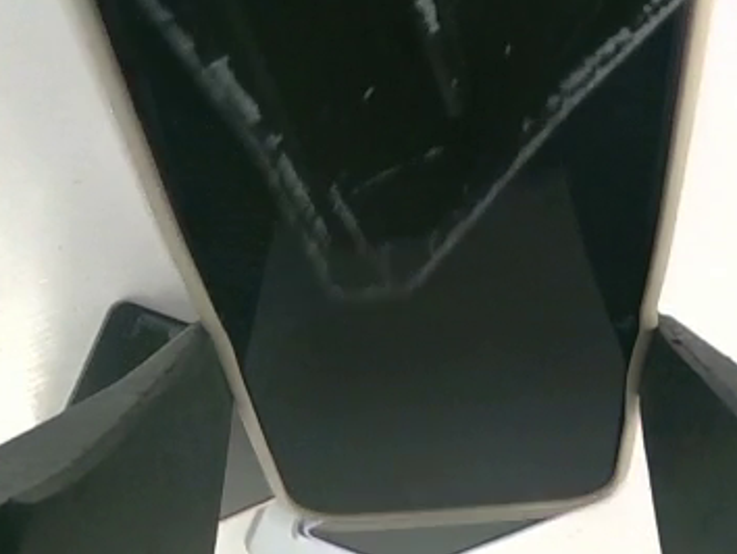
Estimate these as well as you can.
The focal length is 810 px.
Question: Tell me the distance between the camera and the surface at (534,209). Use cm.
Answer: Approximately 12.1 centimetres.

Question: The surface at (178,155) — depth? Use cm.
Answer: Approximately 11.4 centimetres.

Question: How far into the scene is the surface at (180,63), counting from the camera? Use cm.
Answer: Approximately 10.3 centimetres.

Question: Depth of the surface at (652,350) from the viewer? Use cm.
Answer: Approximately 12.8 centimetres.

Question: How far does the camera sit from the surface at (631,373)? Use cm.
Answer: Approximately 14.5 centimetres.

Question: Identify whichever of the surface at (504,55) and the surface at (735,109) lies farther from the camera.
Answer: The surface at (735,109).

